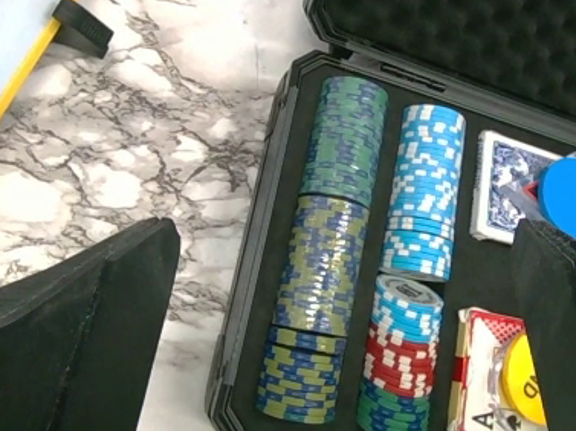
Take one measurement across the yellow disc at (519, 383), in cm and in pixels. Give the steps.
Physical size ≈ 3.7 cm
Edge pixels: (511, 345), (527, 417)
Size in the image = √((527 − 511)² + (417 − 345)²) = 74 px
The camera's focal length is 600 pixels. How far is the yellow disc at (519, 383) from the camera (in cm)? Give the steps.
Distance = focal length × physical size / size in the image = 600 × 3.7 / 74 = 30.0 cm
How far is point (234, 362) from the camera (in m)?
0.28
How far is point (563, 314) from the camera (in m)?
0.11
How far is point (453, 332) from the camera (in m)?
0.33
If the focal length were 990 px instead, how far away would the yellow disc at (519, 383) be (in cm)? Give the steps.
Distance = focal length × physical size / size in the image = 990 × 3.7 / 74 = 49.5 cm
